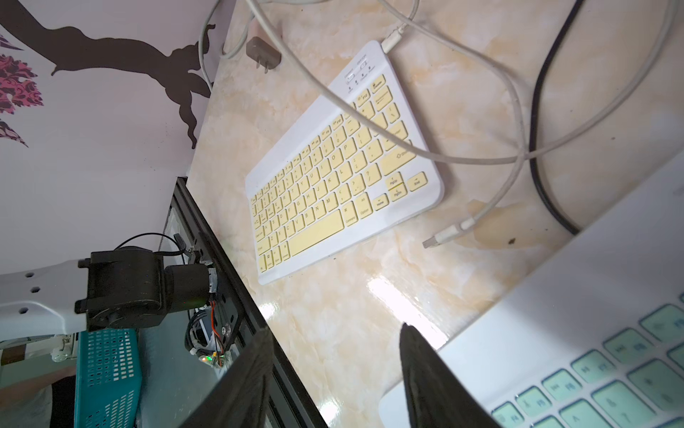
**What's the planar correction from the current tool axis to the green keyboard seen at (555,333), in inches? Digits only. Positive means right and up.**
(4.5, -0.9)

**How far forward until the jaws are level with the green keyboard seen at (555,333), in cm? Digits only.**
2.3

